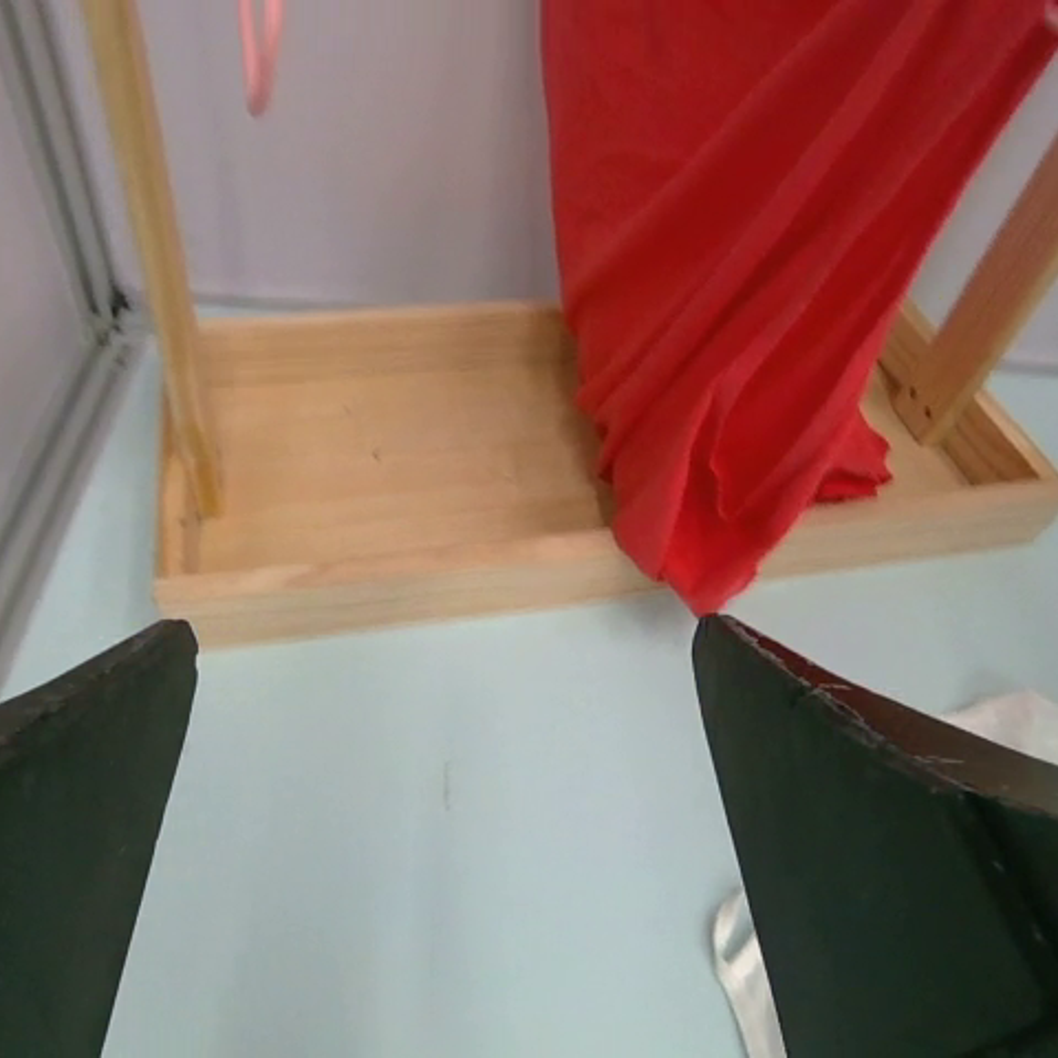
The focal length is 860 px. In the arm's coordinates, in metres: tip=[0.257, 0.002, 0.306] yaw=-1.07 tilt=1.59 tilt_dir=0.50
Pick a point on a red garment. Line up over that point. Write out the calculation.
Red garment: at (765, 159)
Spot straight below the gripper: (412, 1021)
Offset right in the image: about 0.140 m
Offset up in the image: about 0.277 m
Image right, in the arm's axes = (cos(yaw), sin(yaw)) = (cos(-1.07), sin(-1.07)) = (0.480, -0.877)
Image up, in the arm's axes = (-sin(yaw), cos(yaw)) = (0.877, 0.480)
Move = offset right * image right + offset up * image up = 0.140 * (0.480, -0.877) + 0.277 * (0.877, 0.480) = (0.310, 0.010) m
Goal = tip + move = (0.257, 0.002) + (0.310, 0.010) = (0.567, 0.012) m
Length of the move = sqrt(0.310^2 + 0.010^2) = 0.310 m
Lined up already (within 0.02 m)? 0.310 >= 0.02, so no
